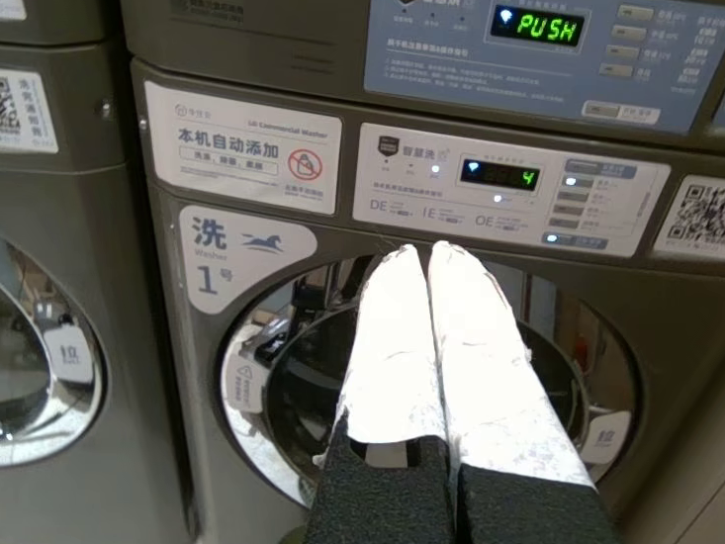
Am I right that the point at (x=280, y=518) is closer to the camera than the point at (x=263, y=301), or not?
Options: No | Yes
No
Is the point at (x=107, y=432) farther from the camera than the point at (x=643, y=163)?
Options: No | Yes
Yes
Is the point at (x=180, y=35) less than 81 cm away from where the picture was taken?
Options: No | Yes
Yes
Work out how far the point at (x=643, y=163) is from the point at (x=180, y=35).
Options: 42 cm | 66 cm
42 cm
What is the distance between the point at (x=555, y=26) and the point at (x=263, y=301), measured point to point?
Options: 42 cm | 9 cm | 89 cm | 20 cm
42 cm
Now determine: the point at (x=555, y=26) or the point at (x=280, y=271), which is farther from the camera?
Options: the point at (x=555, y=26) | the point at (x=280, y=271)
the point at (x=280, y=271)
